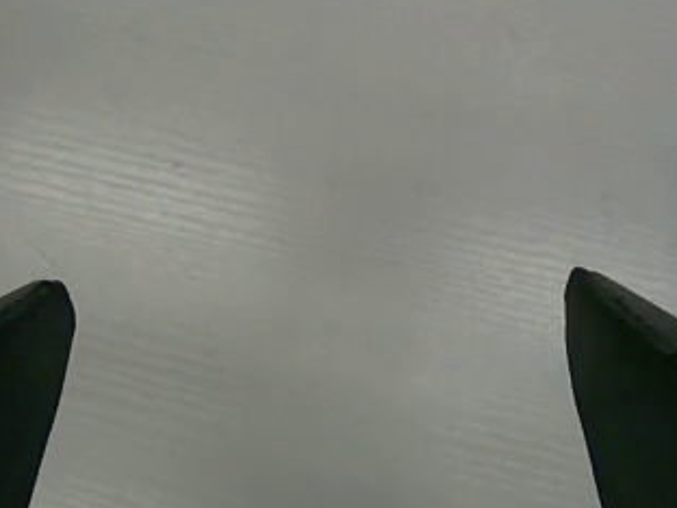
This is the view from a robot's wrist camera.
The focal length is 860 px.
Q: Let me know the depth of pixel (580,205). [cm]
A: 30.5
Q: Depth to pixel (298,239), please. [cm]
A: 30.4
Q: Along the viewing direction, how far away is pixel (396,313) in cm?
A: 30.2
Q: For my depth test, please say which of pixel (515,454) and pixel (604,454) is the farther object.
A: pixel (515,454)
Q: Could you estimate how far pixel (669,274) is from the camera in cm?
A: 30.3
